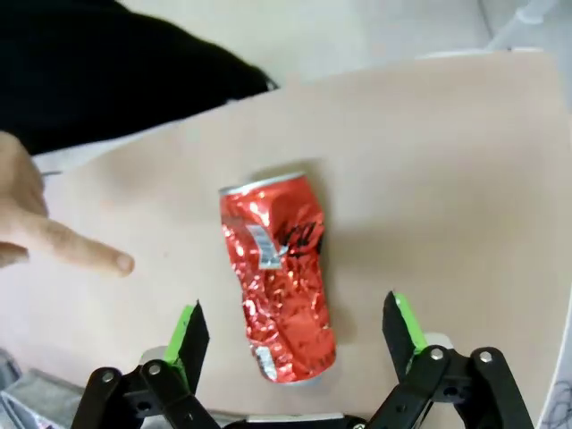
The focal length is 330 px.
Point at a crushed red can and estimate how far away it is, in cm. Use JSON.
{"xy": [273, 216], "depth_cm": 16.5}
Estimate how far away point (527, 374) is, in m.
0.175
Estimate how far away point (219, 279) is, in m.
0.237
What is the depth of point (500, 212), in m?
0.164
